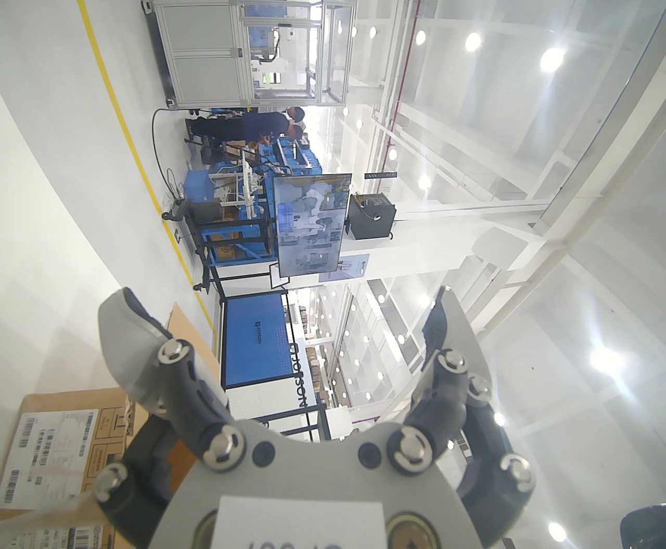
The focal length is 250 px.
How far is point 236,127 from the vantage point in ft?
11.135

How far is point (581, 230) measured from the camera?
183.95 inches

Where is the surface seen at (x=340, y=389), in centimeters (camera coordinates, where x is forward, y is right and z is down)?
(935.7, 82.0, 416.2)

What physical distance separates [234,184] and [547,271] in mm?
6701

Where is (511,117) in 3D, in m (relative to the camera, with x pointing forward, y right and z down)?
(5.458, 4.508, -3.773)

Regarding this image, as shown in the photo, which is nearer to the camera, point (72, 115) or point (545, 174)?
point (72, 115)

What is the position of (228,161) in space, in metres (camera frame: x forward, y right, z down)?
(4.012, -1.465, -1.923)

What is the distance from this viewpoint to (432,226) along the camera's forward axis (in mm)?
4421

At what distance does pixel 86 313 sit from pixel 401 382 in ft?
32.321

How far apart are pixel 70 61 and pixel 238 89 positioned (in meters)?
1.773

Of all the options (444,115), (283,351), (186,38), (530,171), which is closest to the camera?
(186,38)

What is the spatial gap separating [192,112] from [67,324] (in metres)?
4.195

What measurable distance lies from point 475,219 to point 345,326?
5.958m

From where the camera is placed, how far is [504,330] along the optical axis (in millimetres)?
7340

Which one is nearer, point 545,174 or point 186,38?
point 186,38

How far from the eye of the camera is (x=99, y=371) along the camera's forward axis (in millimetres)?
415

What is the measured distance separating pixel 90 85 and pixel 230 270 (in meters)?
2.626

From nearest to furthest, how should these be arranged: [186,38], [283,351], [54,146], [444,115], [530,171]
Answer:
1. [54,146]
2. [186,38]
3. [283,351]
4. [530,171]
5. [444,115]

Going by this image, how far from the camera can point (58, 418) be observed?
282mm

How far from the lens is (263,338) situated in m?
3.673

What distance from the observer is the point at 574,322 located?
571.6cm

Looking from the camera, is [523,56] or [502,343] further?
[502,343]

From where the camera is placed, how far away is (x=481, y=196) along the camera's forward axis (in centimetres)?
665.6
